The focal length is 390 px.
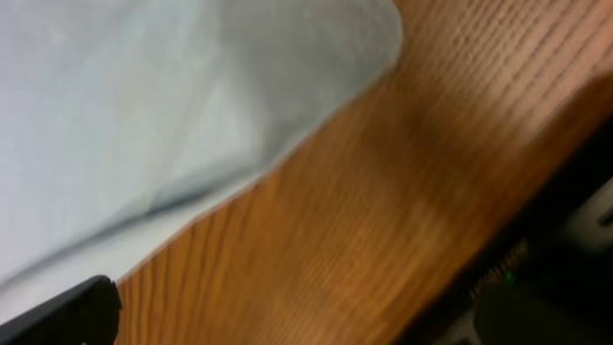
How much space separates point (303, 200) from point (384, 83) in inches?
2.98

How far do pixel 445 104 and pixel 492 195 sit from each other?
0.057m

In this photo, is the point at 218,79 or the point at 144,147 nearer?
the point at 218,79

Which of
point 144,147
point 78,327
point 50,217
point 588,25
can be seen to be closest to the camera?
point 78,327

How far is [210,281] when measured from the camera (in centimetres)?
25.0

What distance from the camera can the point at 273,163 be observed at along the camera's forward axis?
195 mm

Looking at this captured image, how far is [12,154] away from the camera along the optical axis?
201 mm

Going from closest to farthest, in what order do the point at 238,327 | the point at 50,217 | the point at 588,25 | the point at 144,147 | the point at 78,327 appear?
the point at 78,327
the point at 588,25
the point at 144,147
the point at 50,217
the point at 238,327

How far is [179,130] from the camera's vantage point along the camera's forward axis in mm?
187

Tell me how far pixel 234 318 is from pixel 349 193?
0.442 feet

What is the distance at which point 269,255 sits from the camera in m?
0.233

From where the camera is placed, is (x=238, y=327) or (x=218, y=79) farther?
(x=238, y=327)

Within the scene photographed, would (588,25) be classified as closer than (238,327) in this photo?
Yes

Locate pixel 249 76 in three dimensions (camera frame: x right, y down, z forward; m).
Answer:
(-0.026, -0.043, 0.169)

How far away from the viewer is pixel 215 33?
159 millimetres

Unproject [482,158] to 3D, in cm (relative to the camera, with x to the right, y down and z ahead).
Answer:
(8.5, -0.7, 18.6)

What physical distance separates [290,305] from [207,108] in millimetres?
147

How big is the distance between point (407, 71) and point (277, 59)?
56 millimetres

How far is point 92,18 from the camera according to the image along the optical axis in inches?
6.23

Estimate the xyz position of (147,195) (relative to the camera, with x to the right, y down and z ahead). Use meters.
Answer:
(-0.088, 0.013, 0.211)

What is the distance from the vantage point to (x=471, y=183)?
0.195 metres

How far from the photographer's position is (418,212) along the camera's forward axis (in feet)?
0.680

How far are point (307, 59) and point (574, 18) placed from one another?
4.17 inches
